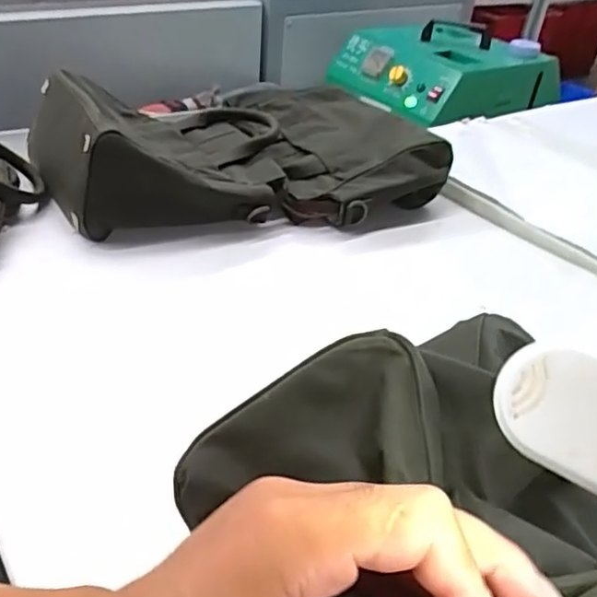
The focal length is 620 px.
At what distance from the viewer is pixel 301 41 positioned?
139.4 cm

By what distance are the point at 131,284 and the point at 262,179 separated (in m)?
0.18

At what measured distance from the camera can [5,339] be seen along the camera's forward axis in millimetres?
531

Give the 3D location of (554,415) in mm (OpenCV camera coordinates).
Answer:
(47, 22, 114)

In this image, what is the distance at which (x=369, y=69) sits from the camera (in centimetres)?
125.6

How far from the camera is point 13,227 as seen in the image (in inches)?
23.50

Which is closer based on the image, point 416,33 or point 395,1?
point 416,33

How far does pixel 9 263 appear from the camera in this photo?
55.2 cm

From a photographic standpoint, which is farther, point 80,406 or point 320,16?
point 320,16

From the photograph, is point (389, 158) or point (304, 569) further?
point (389, 158)

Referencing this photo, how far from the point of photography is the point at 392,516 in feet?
0.57

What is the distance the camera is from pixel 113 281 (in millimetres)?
581

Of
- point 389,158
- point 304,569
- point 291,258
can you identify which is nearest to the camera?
point 304,569

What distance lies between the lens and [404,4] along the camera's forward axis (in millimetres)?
1556

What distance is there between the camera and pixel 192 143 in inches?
28.09

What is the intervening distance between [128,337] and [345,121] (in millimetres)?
417

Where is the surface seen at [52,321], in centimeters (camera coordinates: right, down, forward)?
(-22.2, 2.1, 55.5)

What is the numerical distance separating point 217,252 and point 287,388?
0.37 metres

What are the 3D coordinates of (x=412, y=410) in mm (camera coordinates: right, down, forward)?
(45, 45, 248)

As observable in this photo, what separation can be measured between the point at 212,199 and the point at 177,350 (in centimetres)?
14.9

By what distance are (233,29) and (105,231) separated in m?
0.78

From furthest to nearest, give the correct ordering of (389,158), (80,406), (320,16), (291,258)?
(320,16) > (389,158) > (291,258) > (80,406)

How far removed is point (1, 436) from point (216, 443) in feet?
1.13
